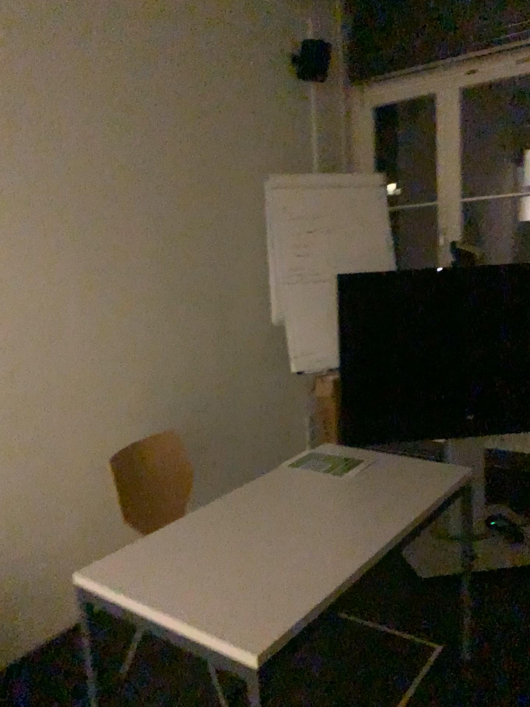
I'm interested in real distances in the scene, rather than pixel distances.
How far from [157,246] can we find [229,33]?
130 centimetres

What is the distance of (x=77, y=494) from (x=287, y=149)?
240cm

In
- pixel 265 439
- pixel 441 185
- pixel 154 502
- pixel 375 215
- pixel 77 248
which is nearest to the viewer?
pixel 154 502

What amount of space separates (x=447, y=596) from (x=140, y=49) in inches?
109

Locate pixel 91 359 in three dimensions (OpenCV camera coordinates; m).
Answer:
(-0.74, 0.06, 2.53)

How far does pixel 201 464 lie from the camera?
318cm

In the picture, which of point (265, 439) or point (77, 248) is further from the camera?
point (265, 439)

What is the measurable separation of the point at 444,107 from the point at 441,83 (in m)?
0.16

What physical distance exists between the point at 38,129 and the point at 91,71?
0.39 m

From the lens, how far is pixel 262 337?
356 cm

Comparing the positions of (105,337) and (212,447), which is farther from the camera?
(212,447)

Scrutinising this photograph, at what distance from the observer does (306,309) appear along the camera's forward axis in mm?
3154

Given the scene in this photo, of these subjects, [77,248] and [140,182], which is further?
[140,182]

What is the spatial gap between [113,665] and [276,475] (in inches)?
37.8

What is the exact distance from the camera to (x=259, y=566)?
145 cm

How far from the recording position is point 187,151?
117 inches

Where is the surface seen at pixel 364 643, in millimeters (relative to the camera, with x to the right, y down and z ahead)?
(382, 1131, 2246)

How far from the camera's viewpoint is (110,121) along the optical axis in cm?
256

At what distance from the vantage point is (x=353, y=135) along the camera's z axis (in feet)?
14.0

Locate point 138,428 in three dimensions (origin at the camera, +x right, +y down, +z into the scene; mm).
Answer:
(-587, 384, 2760)

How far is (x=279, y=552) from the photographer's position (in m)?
1.52

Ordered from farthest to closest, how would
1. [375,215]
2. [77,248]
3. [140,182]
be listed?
[375,215], [140,182], [77,248]

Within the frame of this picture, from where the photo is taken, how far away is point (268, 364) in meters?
3.61
